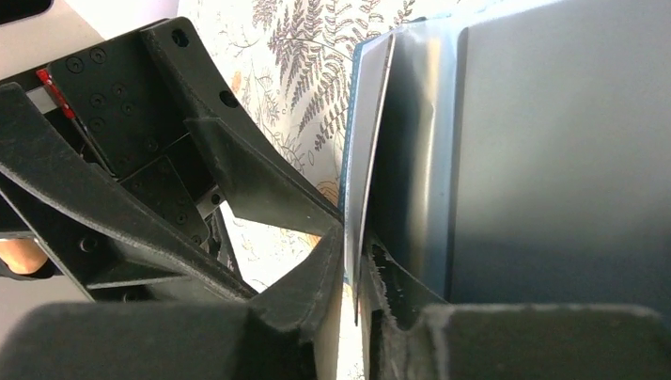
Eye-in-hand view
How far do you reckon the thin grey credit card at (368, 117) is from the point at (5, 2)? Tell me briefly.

About 14 centimeters, straight-line.

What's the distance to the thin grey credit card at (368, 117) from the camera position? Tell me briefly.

14 centimeters, roughly.

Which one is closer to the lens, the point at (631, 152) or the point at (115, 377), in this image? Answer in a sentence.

The point at (115, 377) sits closer.

